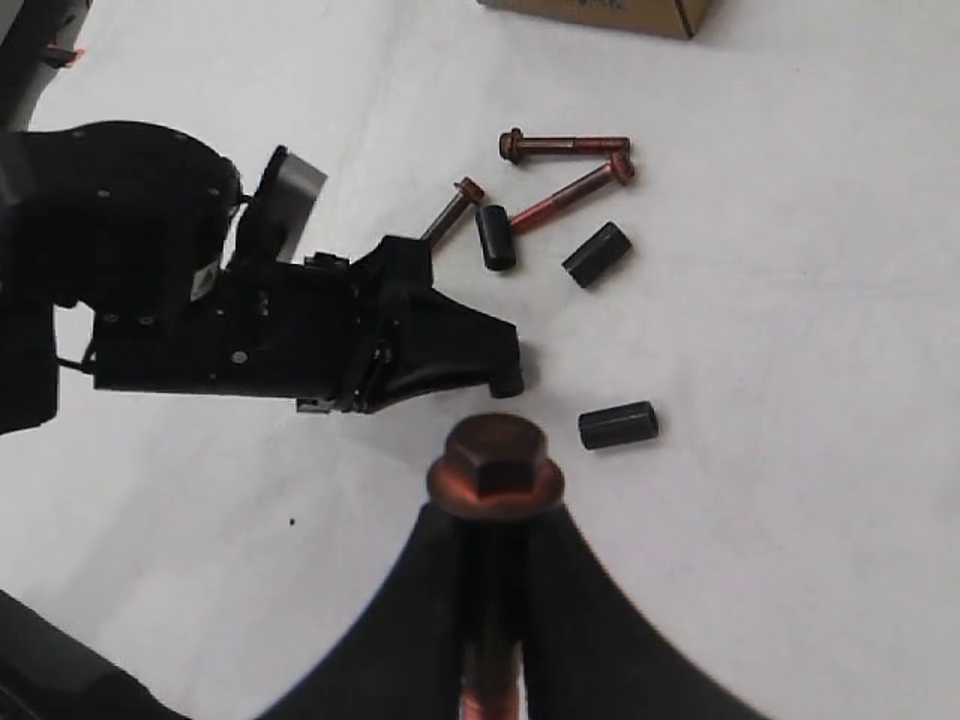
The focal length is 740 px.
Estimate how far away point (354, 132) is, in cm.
48.7
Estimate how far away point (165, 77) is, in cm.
60.5
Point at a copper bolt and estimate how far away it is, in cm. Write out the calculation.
Pixel: (621, 171)
Endpoints: (515, 235), (631, 162)
Apparent size = √((631 − 515)² + (235 − 162)²) = 137 px
Actual size ≈ 7.3 cm
Depth = focal length × actual size ÷ apparent size = 740 × 7.3 ÷ 137 = 39.4 cm
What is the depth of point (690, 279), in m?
0.360
